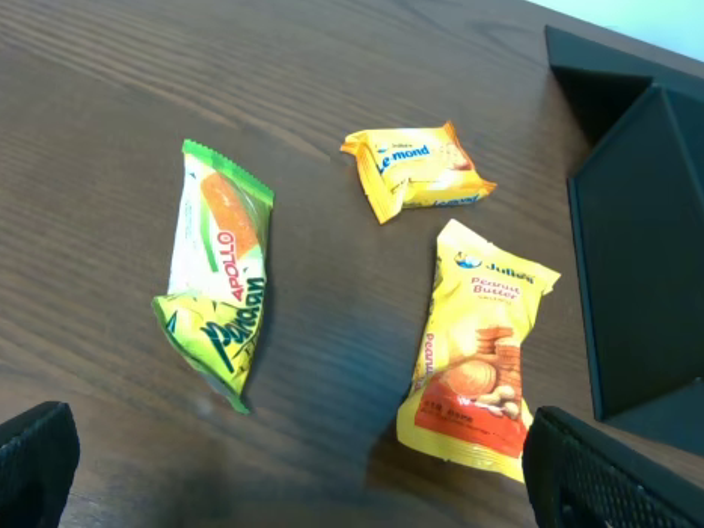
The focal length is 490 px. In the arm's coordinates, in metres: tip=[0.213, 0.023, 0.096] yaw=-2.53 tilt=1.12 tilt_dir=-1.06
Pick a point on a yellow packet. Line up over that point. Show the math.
Yellow packet: at (463, 414)
Going straight down, the gripper lands at: (233, 522)
Error right in the picture ≈ 0.087 m
Error up in the picture ≈ 0.038 m
Picture right, in the arm's axes = (cos(yaw), sin(yaw)) = (cos(-2.53), sin(-2.53)) = (-0.819, -0.574)
Picture up, in the arm's axes = (-sin(yaw), cos(yaw)) = (0.574, -0.819)
Move = error right · picture right + error up · picture up = 0.087 · (-0.819, -0.574) + 0.038 · (0.574, -0.819) = (-0.049, -0.081) m
New position = tip + move = (0.213, 0.023) + (-0.049, -0.081) = (0.164, -0.058) m
Length of the move = √((-0.049)² + (-0.081)²) = 0.095 m
Lined up before the move (within 0.02 m)? 0.095 ≥ 0.02, so no
